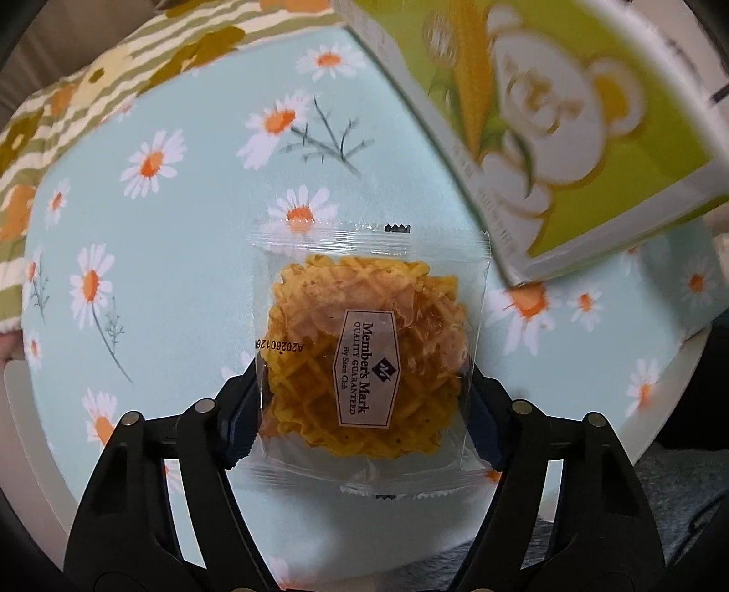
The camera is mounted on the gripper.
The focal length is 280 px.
camera to the spot at 585,330 distance pls about 13.9 centimeters
Is the spot at 447,201 less than 9 centimeters away from where the picture was taken? Reply YES or NO. NO
How far is the spot at 356,521 from me, looking through this camera? about 11.1 centimeters
Hey, which is nearer the camera, the spot at 471,423 or the spot at 127,230? the spot at 471,423
Checking: how far is the spot at 325,511 from my camera right now? about 11.2 centimeters
The spot at 454,332 — depth? about 9.4 centimeters
What distance is there between the spot at 447,201 and the spot at 127,230? about 20.7 centimeters
